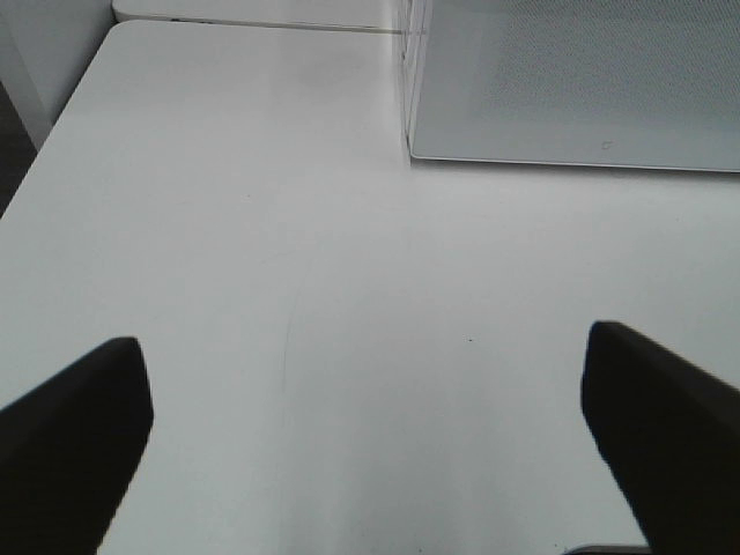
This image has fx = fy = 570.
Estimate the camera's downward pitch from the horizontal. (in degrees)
52

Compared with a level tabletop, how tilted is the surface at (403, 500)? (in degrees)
0

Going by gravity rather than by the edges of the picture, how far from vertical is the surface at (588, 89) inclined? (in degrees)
0

